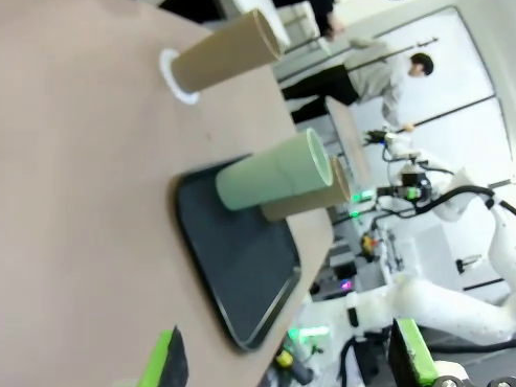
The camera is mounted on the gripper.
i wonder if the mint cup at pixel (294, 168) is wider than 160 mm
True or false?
false
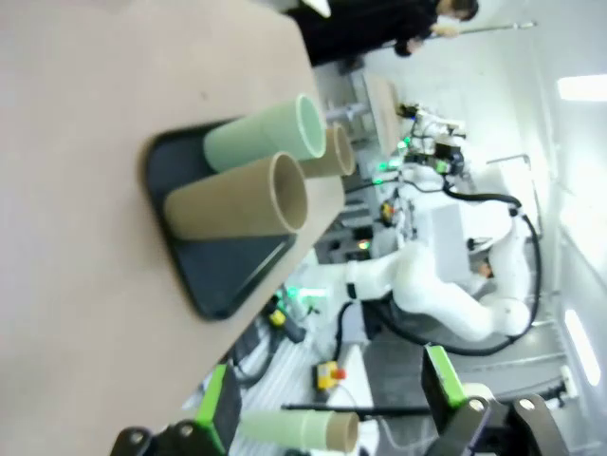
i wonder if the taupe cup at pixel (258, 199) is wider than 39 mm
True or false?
true
